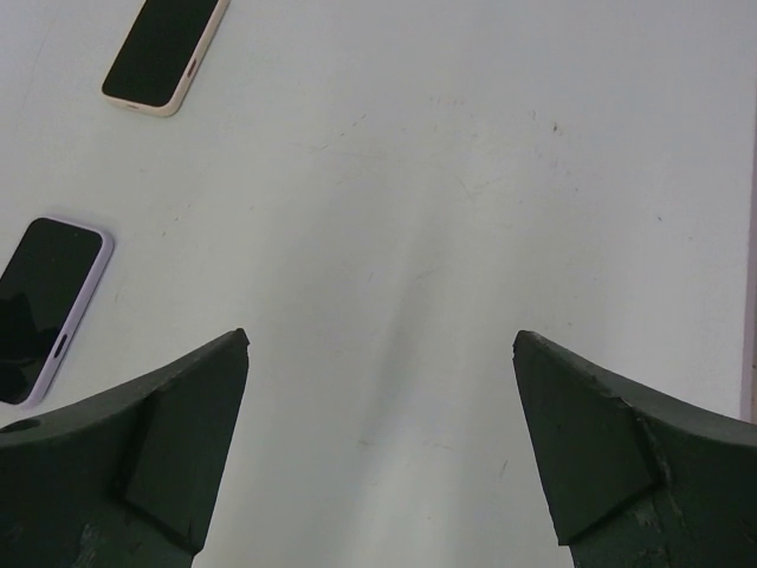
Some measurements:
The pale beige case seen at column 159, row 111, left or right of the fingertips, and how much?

7.9 in to the left.

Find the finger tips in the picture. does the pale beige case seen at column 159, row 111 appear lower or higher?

Higher.

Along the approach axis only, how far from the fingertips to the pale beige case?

11.8 in.

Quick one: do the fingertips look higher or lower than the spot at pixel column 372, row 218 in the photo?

Lower.

